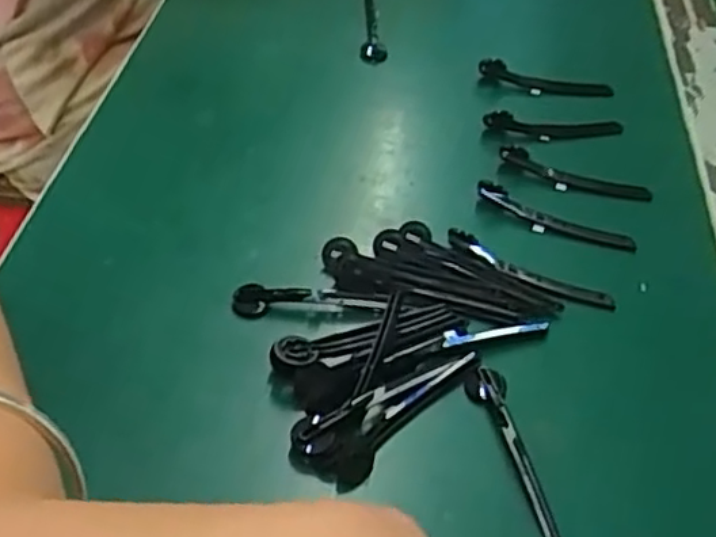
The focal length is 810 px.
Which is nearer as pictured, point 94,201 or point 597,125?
point 94,201

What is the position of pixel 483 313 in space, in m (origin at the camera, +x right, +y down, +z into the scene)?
(0.049, 0.018, 0.316)

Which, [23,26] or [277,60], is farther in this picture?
[23,26]

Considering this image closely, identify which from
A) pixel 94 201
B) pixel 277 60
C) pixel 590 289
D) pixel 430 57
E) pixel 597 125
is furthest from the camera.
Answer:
pixel 430 57

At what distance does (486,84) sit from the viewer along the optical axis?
439 mm

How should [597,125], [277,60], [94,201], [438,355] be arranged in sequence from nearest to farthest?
[438,355] → [94,201] → [597,125] → [277,60]

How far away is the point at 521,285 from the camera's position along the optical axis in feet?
1.073

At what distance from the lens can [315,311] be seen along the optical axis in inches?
12.59

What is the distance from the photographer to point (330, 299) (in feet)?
1.033

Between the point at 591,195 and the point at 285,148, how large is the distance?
14.8cm

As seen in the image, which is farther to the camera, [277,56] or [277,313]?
[277,56]

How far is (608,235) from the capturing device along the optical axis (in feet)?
1.166

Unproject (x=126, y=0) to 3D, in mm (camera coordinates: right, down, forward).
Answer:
(-199, -231, 707)

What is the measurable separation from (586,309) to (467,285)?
0.165 ft

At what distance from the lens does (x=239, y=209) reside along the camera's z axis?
0.362m

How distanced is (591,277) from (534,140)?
9.5 centimetres

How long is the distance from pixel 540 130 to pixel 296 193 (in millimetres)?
130

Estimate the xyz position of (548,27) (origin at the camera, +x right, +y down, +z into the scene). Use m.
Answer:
(0.168, -0.211, 0.711)

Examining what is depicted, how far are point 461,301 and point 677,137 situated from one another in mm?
174

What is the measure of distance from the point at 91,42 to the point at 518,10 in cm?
36.8

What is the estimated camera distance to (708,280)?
34.0 centimetres

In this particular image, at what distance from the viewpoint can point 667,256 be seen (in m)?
0.348

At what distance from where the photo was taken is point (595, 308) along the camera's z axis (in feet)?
1.078
